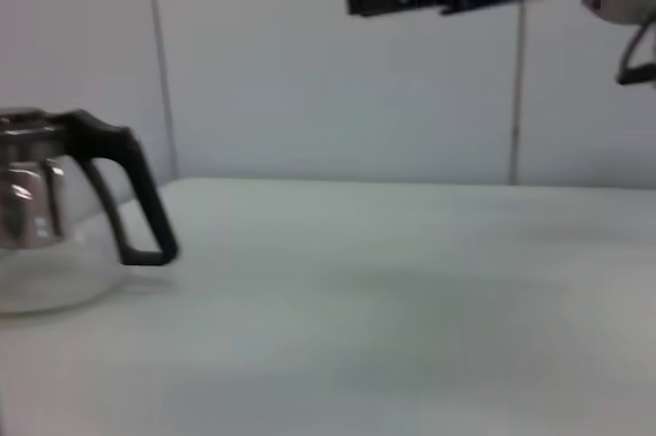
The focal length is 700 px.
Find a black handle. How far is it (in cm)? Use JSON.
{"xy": [92, 138], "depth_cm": 43.6}
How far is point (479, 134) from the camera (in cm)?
73.1
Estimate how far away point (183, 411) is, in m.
0.333
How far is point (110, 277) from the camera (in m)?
0.479
